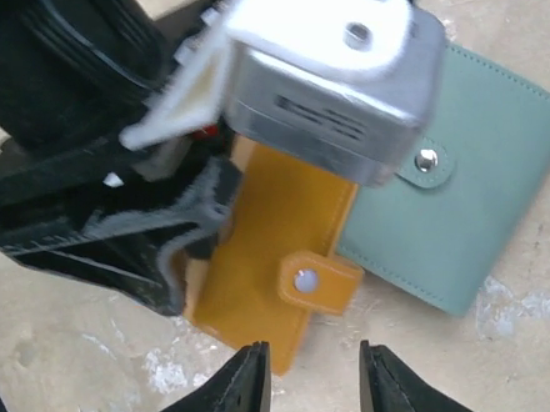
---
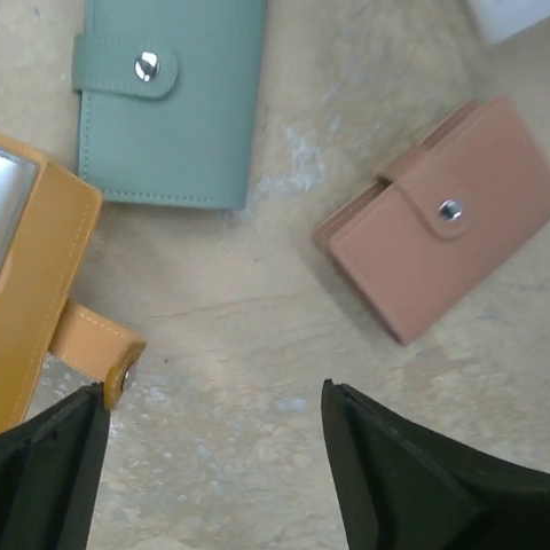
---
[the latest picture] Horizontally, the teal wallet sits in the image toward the left.
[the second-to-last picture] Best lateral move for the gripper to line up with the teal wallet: right.
